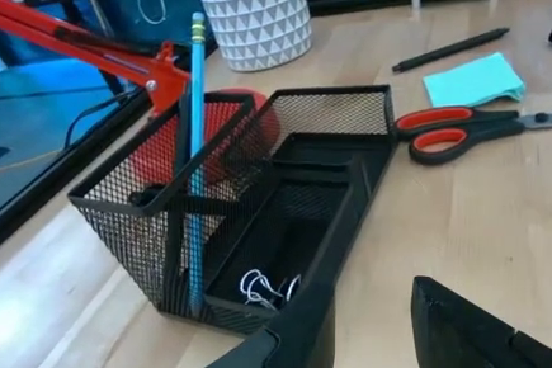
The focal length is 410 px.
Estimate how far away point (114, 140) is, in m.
0.474
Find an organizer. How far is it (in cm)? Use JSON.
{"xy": [260, 208], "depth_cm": 26.6}
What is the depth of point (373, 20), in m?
0.601
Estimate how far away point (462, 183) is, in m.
0.297
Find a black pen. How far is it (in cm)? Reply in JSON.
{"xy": [491, 36], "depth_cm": 45.9}
